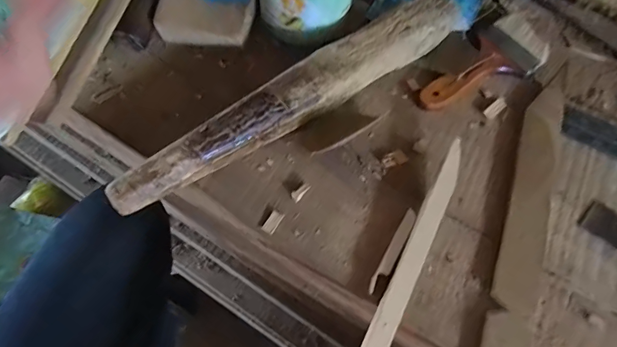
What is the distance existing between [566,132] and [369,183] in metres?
0.219

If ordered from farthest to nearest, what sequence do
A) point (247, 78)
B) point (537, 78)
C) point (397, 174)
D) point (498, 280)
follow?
point (537, 78) → point (247, 78) → point (397, 174) → point (498, 280)

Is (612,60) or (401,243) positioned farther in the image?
(612,60)

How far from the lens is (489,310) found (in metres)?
0.337

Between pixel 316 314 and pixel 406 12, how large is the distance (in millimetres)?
398

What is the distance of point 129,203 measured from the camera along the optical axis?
31.8 centimetres

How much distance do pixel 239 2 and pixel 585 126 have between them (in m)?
0.379

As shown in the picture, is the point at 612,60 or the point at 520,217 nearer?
the point at 520,217

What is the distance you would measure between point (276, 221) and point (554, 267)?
24.2cm

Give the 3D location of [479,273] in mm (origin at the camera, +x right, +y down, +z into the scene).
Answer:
(145, 85, 349)

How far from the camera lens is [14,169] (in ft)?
3.273

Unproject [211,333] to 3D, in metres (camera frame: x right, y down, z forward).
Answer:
(-0.212, 0.348, 0.871)

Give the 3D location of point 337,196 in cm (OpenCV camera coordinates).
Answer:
(2.7, 2.1, 37.0)

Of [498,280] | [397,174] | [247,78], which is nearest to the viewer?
[498,280]

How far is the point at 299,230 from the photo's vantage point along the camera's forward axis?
0.354m

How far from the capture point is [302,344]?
0.662 meters

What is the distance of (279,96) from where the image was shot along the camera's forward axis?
0.356 meters

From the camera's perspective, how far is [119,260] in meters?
0.405

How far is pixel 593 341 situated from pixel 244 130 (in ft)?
1.091

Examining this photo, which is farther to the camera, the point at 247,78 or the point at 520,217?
the point at 247,78

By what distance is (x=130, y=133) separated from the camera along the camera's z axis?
38.8 centimetres

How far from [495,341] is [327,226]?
0.160 metres

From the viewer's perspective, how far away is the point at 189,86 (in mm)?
415
